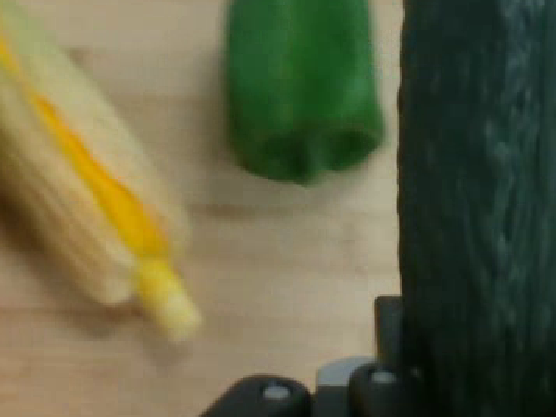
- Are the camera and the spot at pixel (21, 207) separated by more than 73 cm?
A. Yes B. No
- B. No
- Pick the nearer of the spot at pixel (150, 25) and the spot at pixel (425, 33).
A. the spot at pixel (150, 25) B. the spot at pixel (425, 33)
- B. the spot at pixel (425, 33)
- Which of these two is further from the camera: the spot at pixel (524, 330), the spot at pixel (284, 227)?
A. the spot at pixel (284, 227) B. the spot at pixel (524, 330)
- A. the spot at pixel (284, 227)
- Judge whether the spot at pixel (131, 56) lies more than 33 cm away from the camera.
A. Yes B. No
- A. Yes
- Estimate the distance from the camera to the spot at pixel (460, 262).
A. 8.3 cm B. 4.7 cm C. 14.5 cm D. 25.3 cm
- C. 14.5 cm
